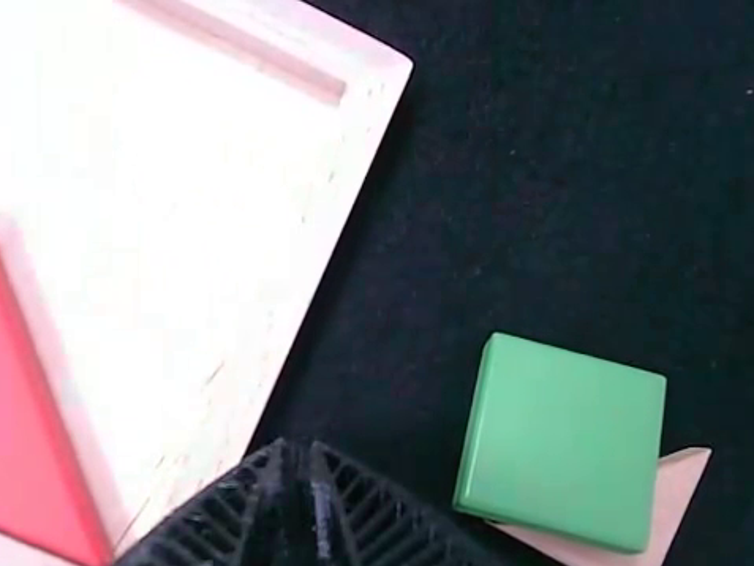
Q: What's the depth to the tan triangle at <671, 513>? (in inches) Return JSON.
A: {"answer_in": 5.6}
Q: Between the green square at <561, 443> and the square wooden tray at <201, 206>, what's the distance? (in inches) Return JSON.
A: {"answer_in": 3.2}
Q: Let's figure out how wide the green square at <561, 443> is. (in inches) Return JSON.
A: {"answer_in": 1.4}
